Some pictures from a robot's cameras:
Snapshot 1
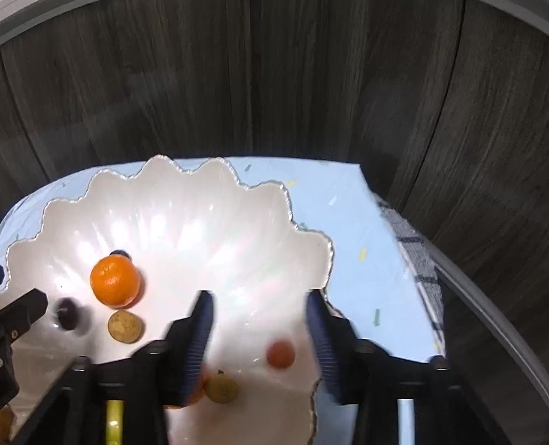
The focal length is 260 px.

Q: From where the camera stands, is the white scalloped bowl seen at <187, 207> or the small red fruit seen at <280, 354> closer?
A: The small red fruit
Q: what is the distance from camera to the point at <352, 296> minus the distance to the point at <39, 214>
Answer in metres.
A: About -0.048 meters
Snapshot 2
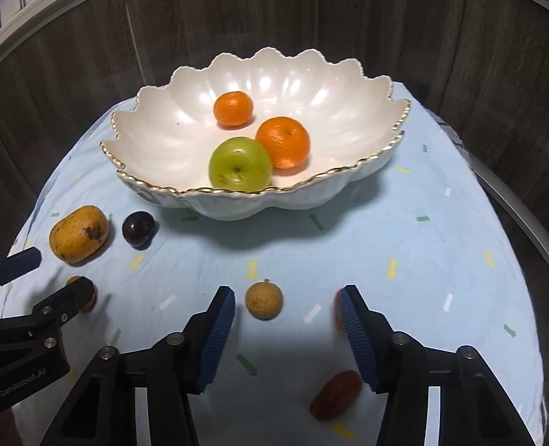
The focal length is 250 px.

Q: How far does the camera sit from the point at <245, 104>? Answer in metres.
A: About 0.242 meters
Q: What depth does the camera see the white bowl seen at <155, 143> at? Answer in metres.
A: About 0.233 meters
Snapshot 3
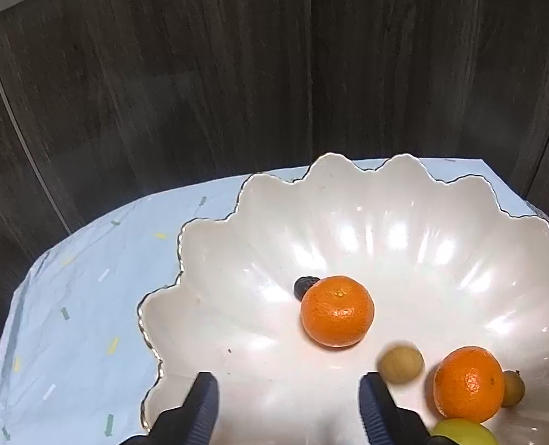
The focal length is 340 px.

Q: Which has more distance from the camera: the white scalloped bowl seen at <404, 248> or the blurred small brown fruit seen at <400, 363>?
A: The white scalloped bowl
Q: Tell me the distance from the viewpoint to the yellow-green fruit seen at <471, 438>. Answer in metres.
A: About 0.115 meters
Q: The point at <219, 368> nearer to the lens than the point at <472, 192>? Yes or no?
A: Yes
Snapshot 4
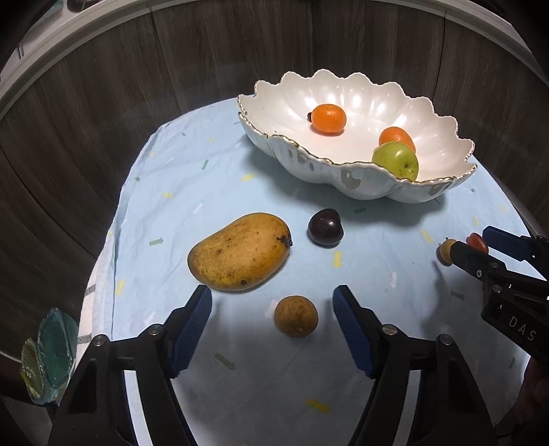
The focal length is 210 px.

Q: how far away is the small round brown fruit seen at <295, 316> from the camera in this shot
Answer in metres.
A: About 0.116 meters
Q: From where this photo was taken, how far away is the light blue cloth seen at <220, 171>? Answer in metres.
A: About 0.225 meters
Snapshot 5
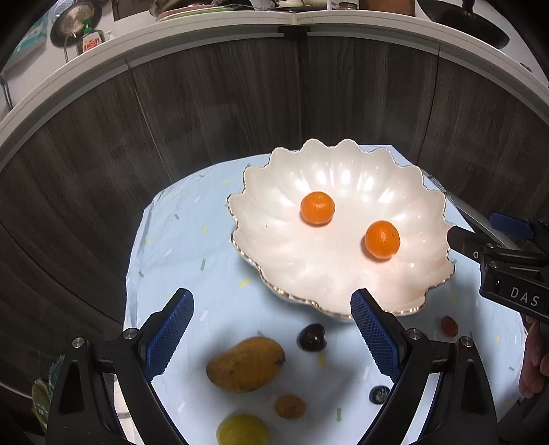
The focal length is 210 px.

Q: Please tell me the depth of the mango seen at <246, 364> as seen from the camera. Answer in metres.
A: About 0.156 meters
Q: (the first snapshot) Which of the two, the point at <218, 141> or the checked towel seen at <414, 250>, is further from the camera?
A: The point at <218, 141>
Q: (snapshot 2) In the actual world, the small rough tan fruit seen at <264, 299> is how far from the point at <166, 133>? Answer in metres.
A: About 0.223 meters
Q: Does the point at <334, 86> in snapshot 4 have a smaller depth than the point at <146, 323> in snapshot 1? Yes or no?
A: No
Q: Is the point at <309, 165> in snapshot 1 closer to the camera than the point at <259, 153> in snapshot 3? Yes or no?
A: Yes
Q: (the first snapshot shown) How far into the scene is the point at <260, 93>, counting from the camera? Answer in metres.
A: About 0.493 meters
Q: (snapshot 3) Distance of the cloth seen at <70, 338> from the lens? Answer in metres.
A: About 0.226 meters
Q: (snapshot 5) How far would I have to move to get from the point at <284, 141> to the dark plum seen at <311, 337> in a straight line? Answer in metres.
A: About 0.588 meters
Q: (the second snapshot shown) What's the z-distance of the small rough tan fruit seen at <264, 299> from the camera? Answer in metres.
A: About 0.132 meters
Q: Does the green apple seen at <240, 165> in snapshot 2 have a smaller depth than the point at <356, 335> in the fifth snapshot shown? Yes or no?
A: Yes
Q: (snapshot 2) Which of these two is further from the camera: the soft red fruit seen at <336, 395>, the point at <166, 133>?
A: The point at <166, 133>
